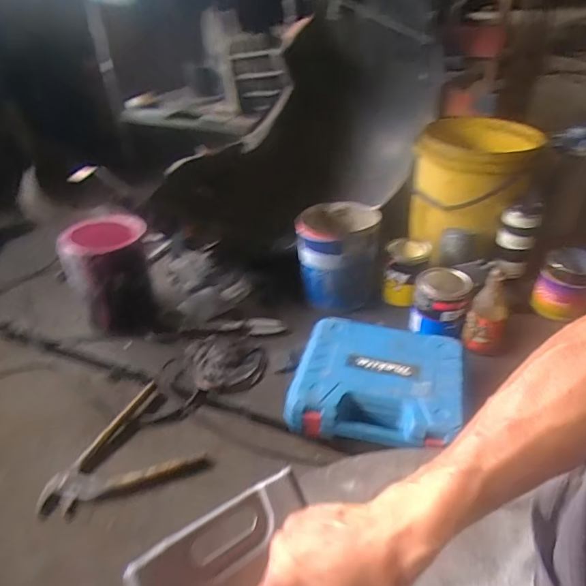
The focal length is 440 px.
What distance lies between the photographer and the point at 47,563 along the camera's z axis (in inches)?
22.79

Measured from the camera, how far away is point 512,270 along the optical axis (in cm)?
102.0

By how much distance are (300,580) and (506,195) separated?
0.960 meters

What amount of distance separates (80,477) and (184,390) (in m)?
0.216

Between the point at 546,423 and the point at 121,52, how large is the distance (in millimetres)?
1530

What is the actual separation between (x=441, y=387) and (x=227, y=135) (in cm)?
106.4

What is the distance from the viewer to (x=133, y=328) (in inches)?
37.25

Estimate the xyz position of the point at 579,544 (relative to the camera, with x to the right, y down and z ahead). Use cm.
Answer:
(21.8, 19.1, 33.4)

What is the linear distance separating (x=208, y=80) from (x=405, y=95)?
64.7 cm

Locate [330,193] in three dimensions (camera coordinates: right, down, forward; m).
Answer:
(0.117, -0.310, 1.364)

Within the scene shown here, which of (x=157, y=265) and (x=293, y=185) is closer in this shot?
(x=157, y=265)

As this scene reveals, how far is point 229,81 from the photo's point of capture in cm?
128.1

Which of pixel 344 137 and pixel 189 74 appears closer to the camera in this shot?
pixel 344 137

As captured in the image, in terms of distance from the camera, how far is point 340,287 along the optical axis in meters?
0.968

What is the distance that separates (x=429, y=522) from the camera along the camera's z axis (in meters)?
0.273

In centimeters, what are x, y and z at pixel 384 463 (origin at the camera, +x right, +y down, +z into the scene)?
(10.8, 20.1, 51.9)

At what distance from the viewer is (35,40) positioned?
1.296 m

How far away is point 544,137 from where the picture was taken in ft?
3.502

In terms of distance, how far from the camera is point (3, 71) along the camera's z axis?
1.317m

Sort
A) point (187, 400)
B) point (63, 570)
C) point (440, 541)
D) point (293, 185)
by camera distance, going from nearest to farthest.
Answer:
point (440, 541) < point (63, 570) < point (187, 400) < point (293, 185)

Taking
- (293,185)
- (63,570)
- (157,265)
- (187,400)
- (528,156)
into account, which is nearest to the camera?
(63,570)

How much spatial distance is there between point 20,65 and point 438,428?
1.510m

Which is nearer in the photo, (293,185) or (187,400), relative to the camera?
(187,400)
